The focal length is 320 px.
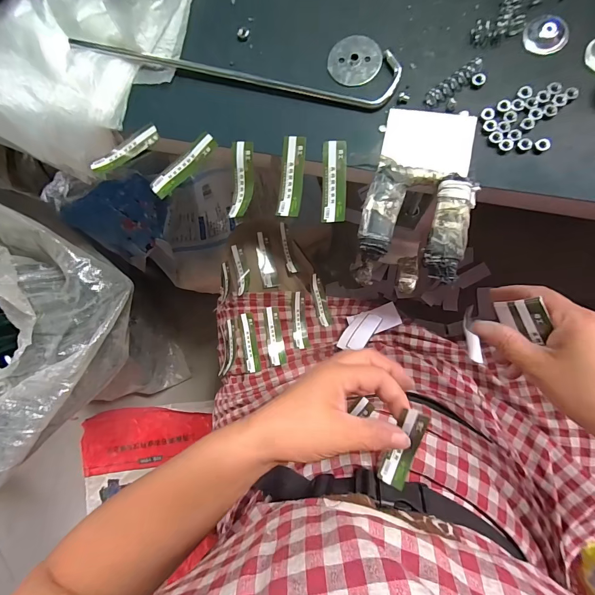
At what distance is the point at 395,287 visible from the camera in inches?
32.16

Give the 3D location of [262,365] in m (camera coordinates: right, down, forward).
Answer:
(-0.044, 0.086, 0.409)

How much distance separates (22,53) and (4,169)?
21.86 inches

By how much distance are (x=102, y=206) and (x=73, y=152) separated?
1.147 feet

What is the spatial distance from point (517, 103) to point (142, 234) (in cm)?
64.1

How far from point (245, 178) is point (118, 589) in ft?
1.09

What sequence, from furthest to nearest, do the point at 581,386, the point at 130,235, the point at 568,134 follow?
1. the point at 130,235
2. the point at 568,134
3. the point at 581,386

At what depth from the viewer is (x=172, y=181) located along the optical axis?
1.014ft

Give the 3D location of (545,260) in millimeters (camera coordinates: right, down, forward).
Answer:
(649, -96, 843)

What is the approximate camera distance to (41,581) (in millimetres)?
230

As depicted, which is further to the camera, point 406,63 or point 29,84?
point 29,84

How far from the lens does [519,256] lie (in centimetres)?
90.3

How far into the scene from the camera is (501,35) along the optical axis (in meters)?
0.27

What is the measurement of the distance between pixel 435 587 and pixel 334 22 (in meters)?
0.42

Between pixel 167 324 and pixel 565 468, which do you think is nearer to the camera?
pixel 565 468

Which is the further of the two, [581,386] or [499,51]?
[499,51]

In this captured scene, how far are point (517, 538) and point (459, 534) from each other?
0.08 meters

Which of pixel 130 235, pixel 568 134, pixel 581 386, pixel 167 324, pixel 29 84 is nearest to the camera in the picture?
pixel 581 386

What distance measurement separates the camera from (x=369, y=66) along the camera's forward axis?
287mm

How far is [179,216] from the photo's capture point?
81.0 centimetres

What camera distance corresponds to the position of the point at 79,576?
0.23 m

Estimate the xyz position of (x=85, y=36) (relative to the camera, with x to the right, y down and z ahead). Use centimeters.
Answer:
(-21.4, -26.3, 32.4)

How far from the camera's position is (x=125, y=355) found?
0.55 meters
